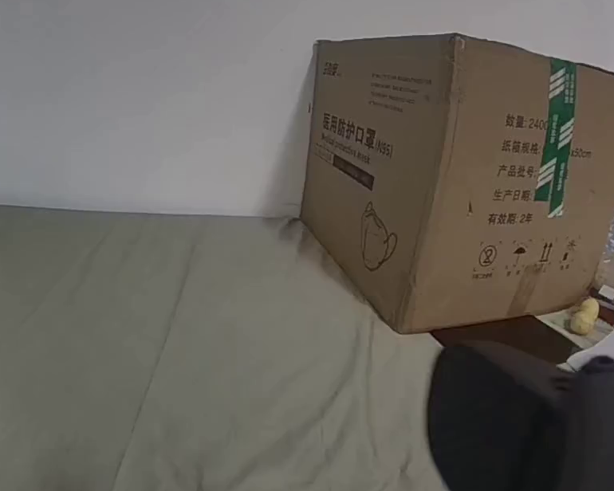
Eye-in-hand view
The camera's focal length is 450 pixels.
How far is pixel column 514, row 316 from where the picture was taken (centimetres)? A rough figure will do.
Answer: Approximately 90 cm.
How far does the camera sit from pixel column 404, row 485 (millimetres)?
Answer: Approximately 480 mm.
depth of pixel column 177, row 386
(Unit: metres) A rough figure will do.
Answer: Approximately 0.57 m.
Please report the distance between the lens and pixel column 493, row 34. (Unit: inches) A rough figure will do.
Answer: Approximately 52 in.
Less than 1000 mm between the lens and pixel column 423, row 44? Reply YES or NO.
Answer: YES.
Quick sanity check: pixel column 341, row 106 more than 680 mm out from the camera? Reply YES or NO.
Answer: YES.
